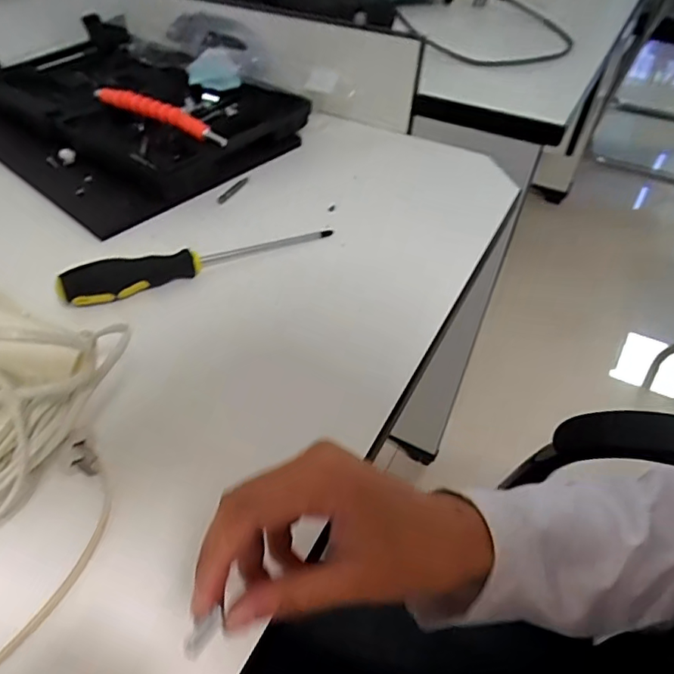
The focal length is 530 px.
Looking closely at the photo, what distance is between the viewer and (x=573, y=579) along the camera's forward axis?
267 millimetres

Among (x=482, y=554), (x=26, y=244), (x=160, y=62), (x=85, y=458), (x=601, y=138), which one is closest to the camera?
(x=482, y=554)

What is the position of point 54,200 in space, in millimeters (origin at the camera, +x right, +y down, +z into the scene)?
(-266, -128, 494)

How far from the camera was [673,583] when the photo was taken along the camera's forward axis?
0.940ft

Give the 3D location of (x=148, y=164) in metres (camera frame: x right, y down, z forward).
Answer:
(-0.172, -0.156, 0.485)

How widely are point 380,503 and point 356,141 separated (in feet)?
1.703

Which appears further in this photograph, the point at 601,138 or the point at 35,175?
the point at 601,138

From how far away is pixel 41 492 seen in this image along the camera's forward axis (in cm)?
28.1

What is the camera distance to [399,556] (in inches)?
8.63

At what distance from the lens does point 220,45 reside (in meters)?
0.610

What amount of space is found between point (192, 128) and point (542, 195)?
5.303 ft

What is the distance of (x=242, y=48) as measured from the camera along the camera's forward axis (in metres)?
0.608

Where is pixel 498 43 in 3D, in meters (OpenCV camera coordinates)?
(0.189, -0.346, 0.672)

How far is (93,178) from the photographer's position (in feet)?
1.654

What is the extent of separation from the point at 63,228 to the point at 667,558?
0.503 meters

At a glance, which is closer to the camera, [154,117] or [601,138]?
[154,117]

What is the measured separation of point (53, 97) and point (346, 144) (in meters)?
0.341

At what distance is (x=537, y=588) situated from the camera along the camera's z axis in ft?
0.858

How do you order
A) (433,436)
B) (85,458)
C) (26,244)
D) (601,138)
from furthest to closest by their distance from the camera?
(601,138), (433,436), (26,244), (85,458)

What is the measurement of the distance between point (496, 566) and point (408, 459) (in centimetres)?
90.4

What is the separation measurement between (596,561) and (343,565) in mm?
141

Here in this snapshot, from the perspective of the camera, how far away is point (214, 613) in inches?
7.72

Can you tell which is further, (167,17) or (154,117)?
(167,17)
